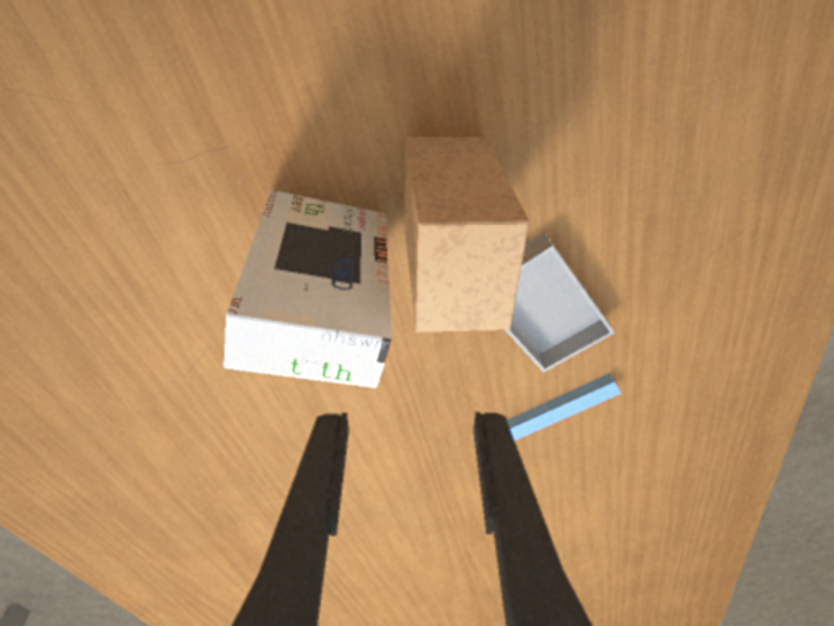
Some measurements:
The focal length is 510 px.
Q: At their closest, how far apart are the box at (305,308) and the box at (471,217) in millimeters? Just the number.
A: 10
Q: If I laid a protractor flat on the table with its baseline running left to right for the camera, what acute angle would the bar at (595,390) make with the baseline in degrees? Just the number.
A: 33
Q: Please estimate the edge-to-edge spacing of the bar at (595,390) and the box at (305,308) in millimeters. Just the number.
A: 166
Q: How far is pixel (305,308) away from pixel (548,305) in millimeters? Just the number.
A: 166
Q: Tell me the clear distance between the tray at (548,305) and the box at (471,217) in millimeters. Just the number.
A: 26
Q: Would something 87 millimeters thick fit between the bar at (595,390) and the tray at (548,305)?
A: Nope.
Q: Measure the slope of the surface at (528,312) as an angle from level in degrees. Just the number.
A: 0
